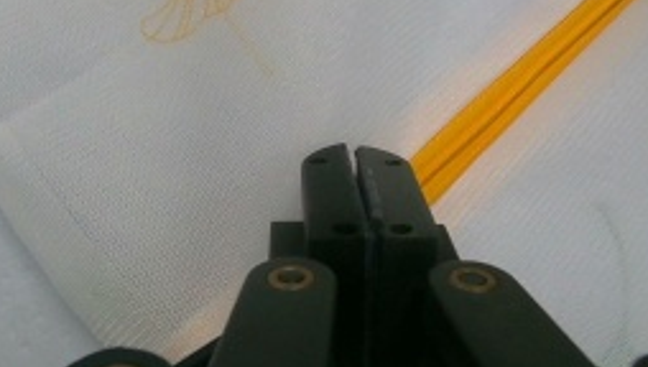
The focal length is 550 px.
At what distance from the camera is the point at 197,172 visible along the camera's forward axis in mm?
126

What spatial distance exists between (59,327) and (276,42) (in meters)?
0.082

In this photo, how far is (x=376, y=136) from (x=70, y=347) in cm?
8.2

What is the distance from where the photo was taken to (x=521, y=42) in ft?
0.481

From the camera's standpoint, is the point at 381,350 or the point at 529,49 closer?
the point at 381,350

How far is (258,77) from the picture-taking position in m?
0.134

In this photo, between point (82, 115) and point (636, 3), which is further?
point (636, 3)

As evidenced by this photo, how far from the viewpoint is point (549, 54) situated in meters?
0.143

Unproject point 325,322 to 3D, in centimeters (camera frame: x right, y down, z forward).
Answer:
(0.0, 1.7, 6.7)

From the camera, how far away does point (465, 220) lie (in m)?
0.122

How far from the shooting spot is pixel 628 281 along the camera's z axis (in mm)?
132

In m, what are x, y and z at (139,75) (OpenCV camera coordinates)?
(-0.044, -0.025, 0.130)

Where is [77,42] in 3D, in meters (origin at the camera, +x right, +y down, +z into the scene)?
(-0.058, -0.033, 0.130)

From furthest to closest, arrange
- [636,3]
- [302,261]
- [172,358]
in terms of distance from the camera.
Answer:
[636,3] → [172,358] → [302,261]

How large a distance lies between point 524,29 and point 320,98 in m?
0.057

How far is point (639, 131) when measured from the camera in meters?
0.140

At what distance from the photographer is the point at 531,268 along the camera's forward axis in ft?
0.426

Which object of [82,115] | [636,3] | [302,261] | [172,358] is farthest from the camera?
[636,3]

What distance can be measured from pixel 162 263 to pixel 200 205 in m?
0.016

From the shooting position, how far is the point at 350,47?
5.44 inches

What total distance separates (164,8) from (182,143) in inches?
1.32

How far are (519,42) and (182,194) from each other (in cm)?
9.4

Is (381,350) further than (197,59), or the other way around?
(197,59)
